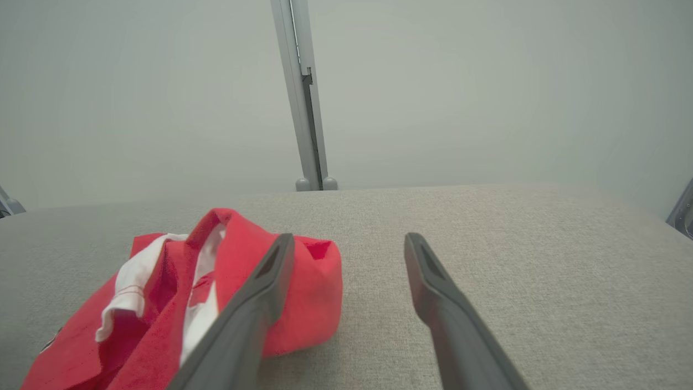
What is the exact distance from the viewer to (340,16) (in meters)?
0.564

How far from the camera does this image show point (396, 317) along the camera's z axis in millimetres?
196

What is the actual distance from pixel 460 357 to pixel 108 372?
0.182m

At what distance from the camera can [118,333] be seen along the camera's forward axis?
5.56 inches

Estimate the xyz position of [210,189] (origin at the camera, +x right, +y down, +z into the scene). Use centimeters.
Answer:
(-38.8, -1.5, 77.6)

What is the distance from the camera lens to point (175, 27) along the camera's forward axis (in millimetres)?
589

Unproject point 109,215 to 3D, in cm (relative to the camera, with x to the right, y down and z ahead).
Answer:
(-35.0, 3.0, 39.3)

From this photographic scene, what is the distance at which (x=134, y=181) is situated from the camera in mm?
783

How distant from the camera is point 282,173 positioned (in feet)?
2.442

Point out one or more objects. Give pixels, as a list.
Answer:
- garment (173, 304)

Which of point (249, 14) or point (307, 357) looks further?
point (249, 14)

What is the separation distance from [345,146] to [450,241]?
0.471 m

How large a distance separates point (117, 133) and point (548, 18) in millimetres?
1022

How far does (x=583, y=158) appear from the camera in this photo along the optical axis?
26.01 inches

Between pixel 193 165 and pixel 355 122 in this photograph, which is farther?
pixel 193 165

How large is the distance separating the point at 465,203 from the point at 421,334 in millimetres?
203

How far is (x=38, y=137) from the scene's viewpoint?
727 mm

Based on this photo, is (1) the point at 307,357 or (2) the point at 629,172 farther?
(2) the point at 629,172
